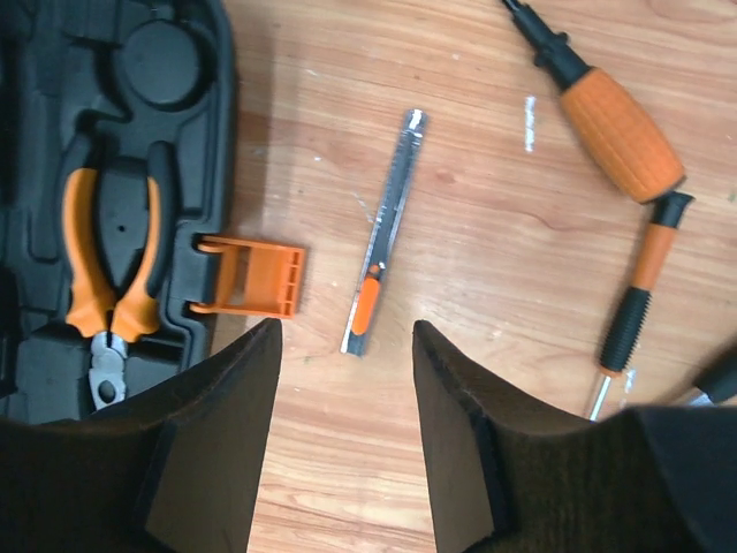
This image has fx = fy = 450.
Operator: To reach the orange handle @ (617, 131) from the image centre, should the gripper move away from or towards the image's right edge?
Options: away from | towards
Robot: towards
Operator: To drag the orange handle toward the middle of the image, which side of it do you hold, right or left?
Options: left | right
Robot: left
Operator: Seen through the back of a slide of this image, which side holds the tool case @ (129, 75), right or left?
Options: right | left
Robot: right
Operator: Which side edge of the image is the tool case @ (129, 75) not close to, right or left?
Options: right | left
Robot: right
